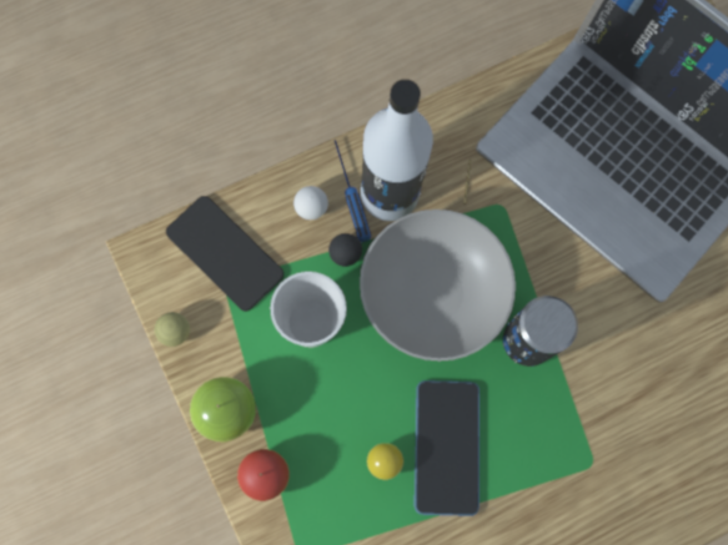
What's the camera's distance to the cup at x=307, y=308?
Answer: 111.8 cm
What's the camera's distance to the laptop at x=657, y=126?
Answer: 117.7 cm
What's the camera's distance to the ball at x=385, y=460?
Answer: 103.8 cm
What's the camera's distance to the spot at pixel x=567, y=23?
Answer: 206.8 cm
